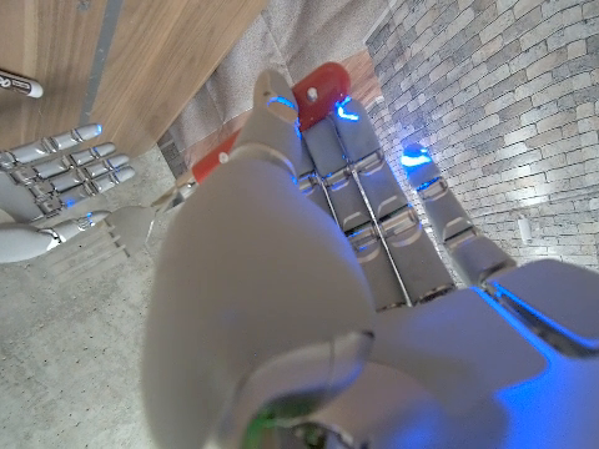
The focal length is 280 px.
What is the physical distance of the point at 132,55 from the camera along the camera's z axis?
0.45m

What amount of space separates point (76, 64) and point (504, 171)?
0.65 meters

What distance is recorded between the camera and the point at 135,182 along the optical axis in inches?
36.74

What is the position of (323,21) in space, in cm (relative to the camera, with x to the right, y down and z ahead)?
(4.4, -32.2, 49.3)

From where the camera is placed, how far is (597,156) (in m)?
0.38

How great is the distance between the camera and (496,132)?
430 millimetres

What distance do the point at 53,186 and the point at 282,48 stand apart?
43.0 cm

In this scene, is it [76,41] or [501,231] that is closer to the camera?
[76,41]

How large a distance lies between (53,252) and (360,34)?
0.89m

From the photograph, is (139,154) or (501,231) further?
(139,154)

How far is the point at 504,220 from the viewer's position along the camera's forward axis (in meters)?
0.48

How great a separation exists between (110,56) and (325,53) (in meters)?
0.34

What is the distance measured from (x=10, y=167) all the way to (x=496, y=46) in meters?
0.65

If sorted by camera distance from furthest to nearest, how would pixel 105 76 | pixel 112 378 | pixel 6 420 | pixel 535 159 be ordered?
pixel 112 378 → pixel 6 420 → pixel 105 76 → pixel 535 159

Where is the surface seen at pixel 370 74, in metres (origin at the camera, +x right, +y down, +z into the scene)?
(0.126, -0.242, 0.490)

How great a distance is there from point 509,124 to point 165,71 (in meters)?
0.60

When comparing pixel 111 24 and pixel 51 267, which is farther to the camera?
pixel 51 267

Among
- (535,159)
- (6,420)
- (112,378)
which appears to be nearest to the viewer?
(535,159)

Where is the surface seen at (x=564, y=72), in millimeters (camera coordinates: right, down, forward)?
(363, -190, 362)

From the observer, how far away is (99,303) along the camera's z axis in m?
0.81

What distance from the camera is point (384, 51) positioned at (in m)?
0.46

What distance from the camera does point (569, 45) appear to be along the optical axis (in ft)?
1.15

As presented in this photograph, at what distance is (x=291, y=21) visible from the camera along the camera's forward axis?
523mm
